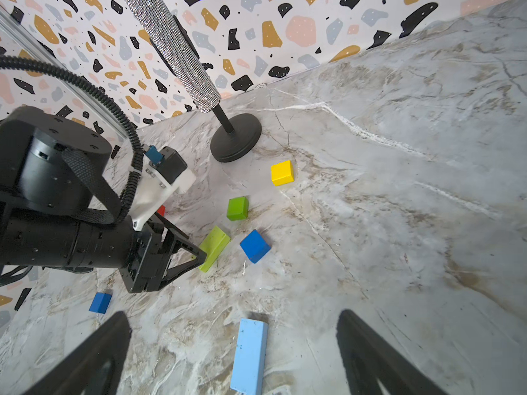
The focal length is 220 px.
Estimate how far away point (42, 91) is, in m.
0.671
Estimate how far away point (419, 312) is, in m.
0.191
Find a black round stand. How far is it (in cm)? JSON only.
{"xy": [235, 137], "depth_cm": 43.3}
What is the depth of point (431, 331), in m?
0.182
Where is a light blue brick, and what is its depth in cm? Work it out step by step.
Pixel: (249, 355)
Opposite edges: (235, 355), (265, 359)
Size in pixels = sqrt((265 - 235)^2 + (359 - 355)^2) = 30 px
Actual size: about 3.2 cm
Depth = focal length * actual size / size in pixels = 220 * 3.2 / 30 = 23.5 cm
